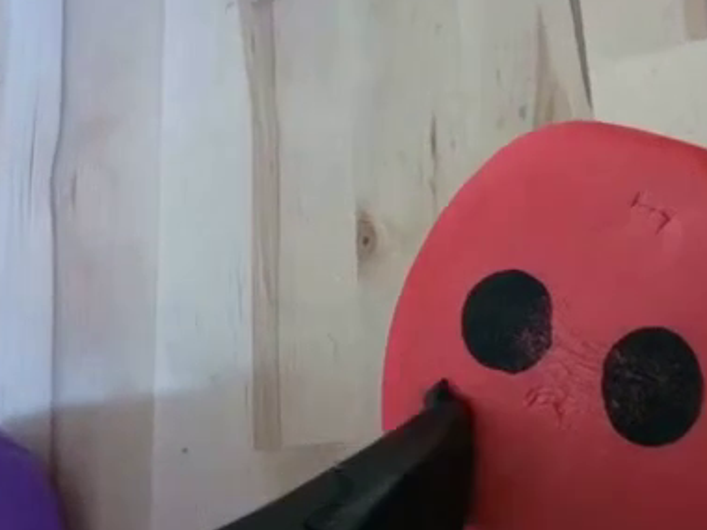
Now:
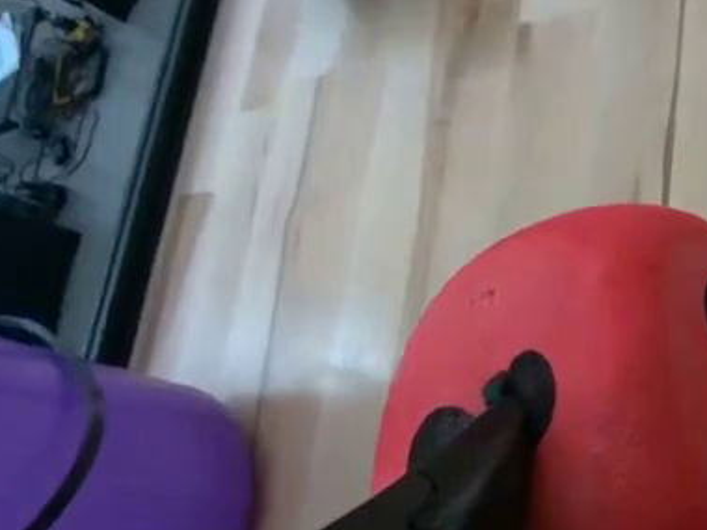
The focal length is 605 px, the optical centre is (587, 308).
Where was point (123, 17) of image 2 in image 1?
out of view
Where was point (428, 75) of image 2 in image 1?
out of view
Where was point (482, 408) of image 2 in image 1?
on the gripper
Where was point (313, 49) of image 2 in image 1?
out of view
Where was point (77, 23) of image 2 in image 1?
out of view
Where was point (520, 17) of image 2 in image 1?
out of view
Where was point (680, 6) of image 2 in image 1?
out of view
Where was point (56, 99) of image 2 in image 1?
out of view
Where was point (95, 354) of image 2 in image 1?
out of view
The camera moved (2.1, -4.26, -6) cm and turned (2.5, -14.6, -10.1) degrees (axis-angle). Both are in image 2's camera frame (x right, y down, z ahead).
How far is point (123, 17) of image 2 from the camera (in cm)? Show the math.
In image 1: out of view, so can't triangulate
Depth ≈ 253.8 cm
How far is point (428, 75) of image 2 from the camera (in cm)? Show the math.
In image 1: out of view, so can't triangulate
Depth ≈ 32.1 cm
